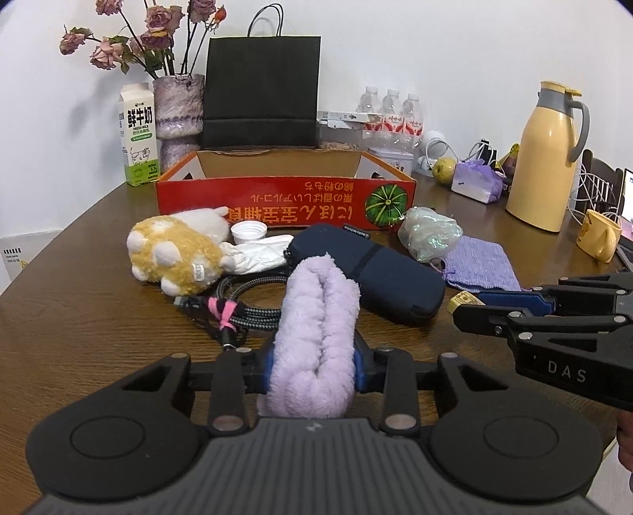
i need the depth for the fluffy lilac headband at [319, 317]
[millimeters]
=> Close to 133 millimeters.
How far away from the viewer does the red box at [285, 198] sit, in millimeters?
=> Roughly 341 millimeters from the viewpoint.
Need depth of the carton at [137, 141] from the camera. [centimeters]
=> Approximately 50.9 centimeters.
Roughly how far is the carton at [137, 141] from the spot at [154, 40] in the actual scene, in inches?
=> It comes to 8.7 inches.
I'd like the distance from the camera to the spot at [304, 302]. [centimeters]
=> I'd estimate 13.7 centimeters.
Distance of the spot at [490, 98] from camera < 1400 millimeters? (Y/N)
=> Y
